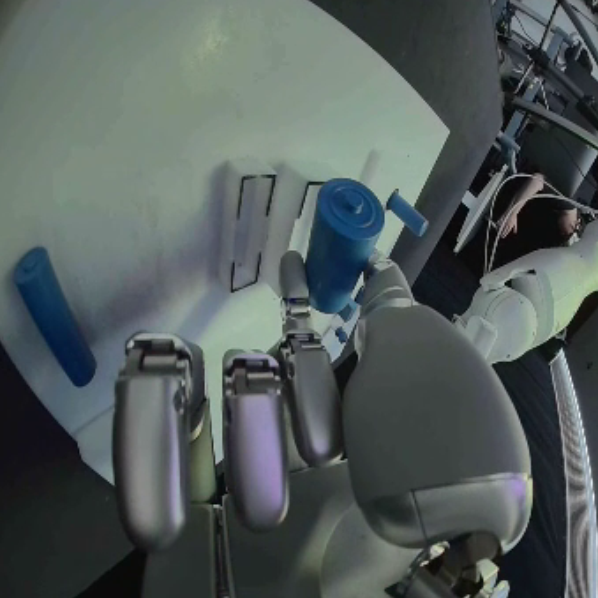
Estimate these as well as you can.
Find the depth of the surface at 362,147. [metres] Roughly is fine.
0.16 metres
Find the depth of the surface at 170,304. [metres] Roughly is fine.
0.12 metres
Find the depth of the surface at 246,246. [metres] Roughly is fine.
0.12 metres
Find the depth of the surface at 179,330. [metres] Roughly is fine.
0.14 metres
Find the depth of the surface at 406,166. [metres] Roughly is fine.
0.21 metres
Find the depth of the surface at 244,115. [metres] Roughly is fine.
0.09 metres
